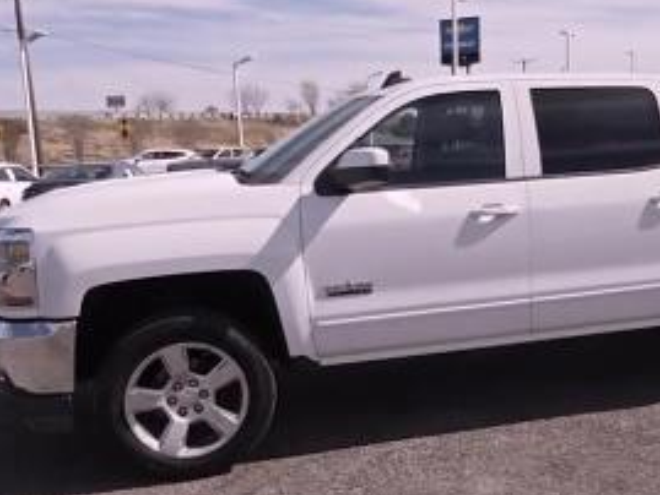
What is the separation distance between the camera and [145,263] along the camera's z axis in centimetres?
429

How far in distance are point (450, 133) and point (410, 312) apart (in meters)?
0.97

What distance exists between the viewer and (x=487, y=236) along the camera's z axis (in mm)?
4602

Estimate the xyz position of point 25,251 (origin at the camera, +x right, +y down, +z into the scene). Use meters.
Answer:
(-1.35, 0.02, 4.26)

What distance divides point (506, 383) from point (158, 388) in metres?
2.33

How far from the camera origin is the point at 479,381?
582cm

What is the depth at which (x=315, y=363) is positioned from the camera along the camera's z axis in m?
4.61

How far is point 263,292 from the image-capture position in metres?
4.51

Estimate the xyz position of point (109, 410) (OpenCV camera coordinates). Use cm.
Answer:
(-102, 77, 437)

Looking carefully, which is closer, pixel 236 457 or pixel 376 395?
pixel 236 457

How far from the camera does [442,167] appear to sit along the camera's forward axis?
465cm

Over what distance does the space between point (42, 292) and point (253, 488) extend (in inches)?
52.2

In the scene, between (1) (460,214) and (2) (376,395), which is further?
(2) (376,395)

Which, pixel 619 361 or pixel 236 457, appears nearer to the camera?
pixel 236 457

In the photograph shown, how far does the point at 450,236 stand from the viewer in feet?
15.0

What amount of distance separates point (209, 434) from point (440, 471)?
1167 millimetres

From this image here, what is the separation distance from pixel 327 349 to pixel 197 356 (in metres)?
0.64

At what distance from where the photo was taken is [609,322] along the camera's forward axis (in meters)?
4.88

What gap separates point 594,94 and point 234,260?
2.22m

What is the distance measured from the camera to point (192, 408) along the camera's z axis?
14.8 ft

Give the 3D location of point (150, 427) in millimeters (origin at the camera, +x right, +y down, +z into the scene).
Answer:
(-867, 891, 4548)
